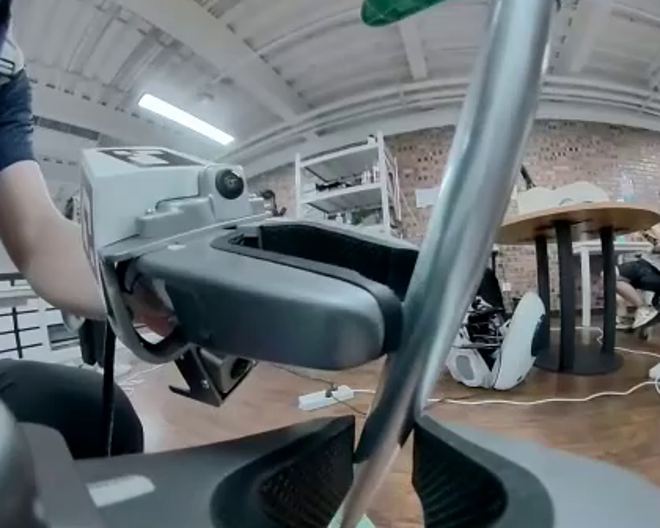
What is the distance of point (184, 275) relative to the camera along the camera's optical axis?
0.076 metres

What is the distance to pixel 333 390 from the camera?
913 mm

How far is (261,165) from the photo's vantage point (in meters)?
3.688

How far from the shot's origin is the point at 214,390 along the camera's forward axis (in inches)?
4.68

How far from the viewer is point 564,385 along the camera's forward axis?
564mm

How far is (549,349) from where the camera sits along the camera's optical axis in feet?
3.099

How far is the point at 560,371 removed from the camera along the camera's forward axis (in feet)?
2.223

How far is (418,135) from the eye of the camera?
2600 mm

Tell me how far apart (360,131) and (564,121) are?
2.541 metres

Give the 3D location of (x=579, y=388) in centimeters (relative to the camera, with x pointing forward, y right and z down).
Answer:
(50.6, 94.0, 46.2)

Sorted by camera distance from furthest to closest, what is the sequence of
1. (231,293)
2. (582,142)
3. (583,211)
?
1. (582,142)
2. (583,211)
3. (231,293)

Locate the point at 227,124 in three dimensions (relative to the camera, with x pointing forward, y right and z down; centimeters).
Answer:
(323.9, -152.5, -198.4)

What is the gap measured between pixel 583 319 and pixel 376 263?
2.417m

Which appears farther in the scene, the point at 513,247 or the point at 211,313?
the point at 513,247

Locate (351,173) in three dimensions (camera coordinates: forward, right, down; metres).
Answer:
(2.807, 0.224, -1.082)

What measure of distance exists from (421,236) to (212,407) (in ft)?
7.910

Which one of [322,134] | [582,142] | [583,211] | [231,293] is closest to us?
[231,293]

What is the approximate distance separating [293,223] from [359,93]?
3440 millimetres

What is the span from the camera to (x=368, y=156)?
2.368 m

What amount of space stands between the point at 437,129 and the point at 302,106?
1728 mm

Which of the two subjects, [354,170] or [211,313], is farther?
[354,170]

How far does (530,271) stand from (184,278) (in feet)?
9.148

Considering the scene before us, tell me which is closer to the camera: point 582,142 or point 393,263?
point 393,263
